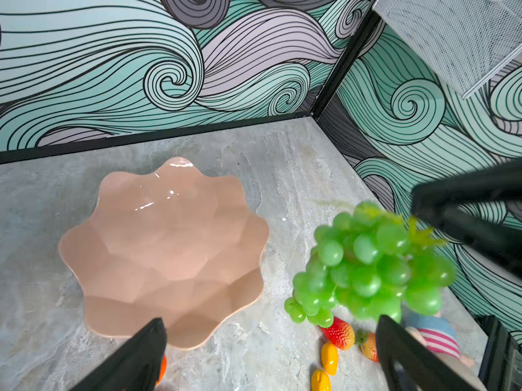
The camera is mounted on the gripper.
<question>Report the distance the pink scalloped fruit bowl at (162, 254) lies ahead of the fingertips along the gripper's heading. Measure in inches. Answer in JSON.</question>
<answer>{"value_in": 8.2}</answer>
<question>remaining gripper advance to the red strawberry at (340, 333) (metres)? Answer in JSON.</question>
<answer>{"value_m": 0.163}</answer>
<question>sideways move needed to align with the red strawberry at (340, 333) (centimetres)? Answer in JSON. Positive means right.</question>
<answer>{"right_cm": 11.3}</answer>
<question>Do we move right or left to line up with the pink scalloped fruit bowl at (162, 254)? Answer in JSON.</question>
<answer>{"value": "left"}</answer>
